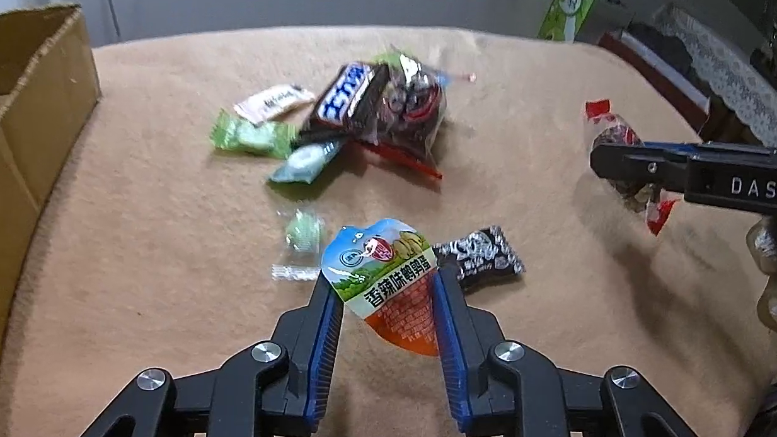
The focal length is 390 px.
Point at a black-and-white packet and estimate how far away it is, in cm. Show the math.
Location: (480, 255)
Endpoints: (470, 233), (488, 284)
Apparent size = √((488 - 470)² + (284 - 233)²) = 54 px
Actual size ≈ 2.6 cm
Depth = focal length × actual size / apparent size = 390 × 2.6 / 54 = 18.8 cm
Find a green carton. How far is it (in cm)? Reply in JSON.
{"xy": [575, 2], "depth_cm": 78.6}
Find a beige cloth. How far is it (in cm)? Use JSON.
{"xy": [597, 327], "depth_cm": 16.4}
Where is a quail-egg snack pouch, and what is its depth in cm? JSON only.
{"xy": [389, 284], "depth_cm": 10.7}
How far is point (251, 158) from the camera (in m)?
0.19
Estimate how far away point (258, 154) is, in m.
0.19
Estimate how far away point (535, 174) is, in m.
0.23
